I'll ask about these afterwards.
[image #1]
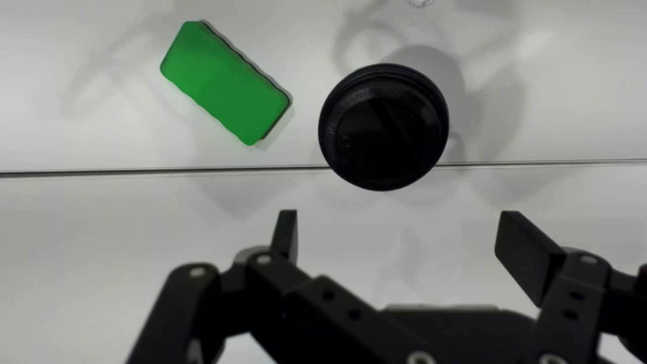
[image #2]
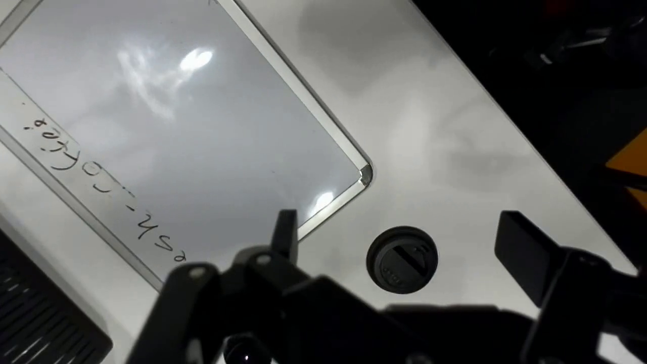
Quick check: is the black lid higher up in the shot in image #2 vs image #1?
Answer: no
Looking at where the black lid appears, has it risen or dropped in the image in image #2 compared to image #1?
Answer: dropped
